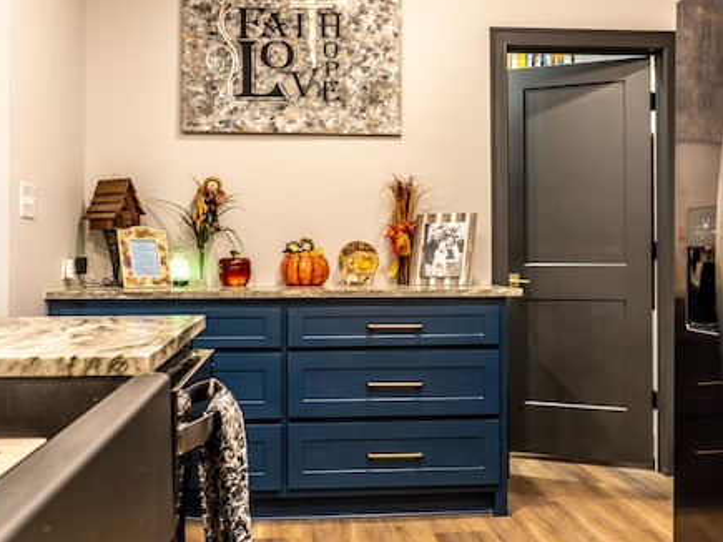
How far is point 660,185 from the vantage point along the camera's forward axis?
373 centimetres

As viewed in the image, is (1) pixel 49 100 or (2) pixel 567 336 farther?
(2) pixel 567 336

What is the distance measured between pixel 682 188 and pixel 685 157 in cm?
8

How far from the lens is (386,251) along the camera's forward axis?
358 cm

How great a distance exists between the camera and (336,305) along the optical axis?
2.99m

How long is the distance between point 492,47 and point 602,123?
68cm

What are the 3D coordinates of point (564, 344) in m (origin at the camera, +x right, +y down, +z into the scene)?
(1.01, 0.37, 3.86)

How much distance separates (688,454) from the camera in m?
1.95

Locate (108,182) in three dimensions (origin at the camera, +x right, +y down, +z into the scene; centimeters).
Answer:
(-110, -39, 335)

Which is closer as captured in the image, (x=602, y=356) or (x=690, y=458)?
(x=690, y=458)

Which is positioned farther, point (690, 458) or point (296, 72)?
point (296, 72)

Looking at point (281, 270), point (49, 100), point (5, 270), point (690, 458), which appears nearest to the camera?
point (690, 458)

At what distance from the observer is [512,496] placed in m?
3.35

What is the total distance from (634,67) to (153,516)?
355 centimetres

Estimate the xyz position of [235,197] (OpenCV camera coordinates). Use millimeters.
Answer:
(-579, -339, 3516)

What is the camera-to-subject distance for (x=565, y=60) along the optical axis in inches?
172

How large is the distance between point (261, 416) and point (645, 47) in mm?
2473

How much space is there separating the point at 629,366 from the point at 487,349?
1.09 m

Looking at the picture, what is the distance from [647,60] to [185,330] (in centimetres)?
309

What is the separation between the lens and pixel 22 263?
2.58 metres

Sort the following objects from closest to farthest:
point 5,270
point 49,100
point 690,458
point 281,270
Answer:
point 690,458, point 5,270, point 49,100, point 281,270

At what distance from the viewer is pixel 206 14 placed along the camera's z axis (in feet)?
11.4

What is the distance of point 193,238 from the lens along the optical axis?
3510 millimetres
